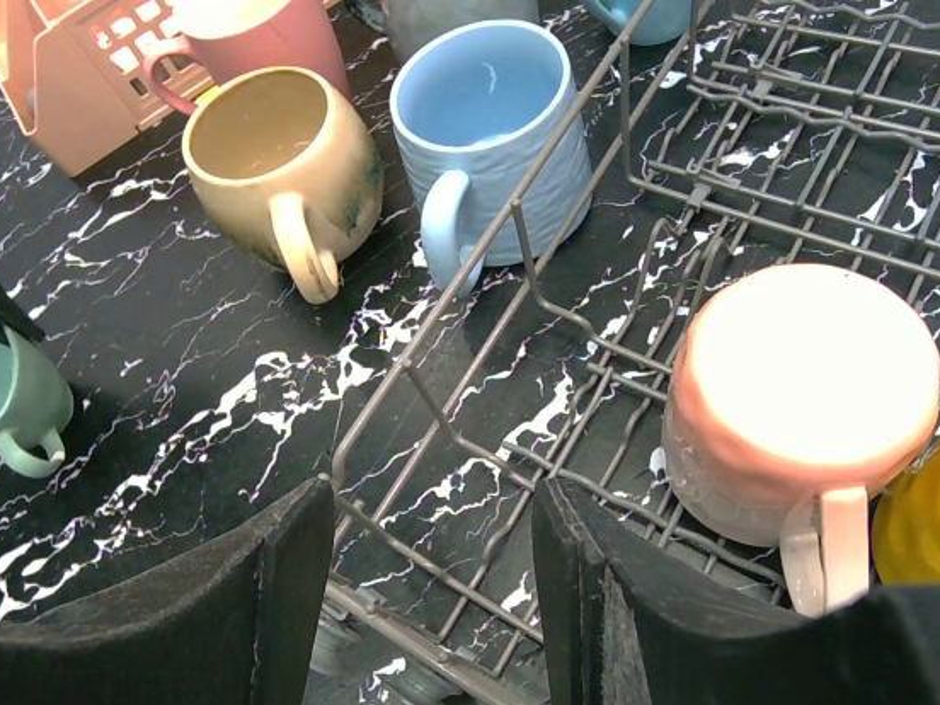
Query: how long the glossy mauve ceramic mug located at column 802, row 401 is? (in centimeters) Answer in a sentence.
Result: Taking its longest dimension, the glossy mauve ceramic mug located at column 802, row 401 measures about 11.3 cm.
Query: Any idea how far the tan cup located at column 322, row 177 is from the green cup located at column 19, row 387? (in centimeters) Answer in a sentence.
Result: From the tan cup located at column 322, row 177 to the green cup located at column 19, row 387 it is 19.3 cm.
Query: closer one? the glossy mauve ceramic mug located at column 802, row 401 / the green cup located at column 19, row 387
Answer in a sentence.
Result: Comparing the glossy mauve ceramic mug located at column 802, row 401 with the green cup located at column 19, row 387, the nearer to the camera is the glossy mauve ceramic mug.
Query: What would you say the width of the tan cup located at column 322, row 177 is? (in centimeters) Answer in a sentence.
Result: The span of the tan cup located at column 322, row 177 from edge to edge is 11.0 cm.
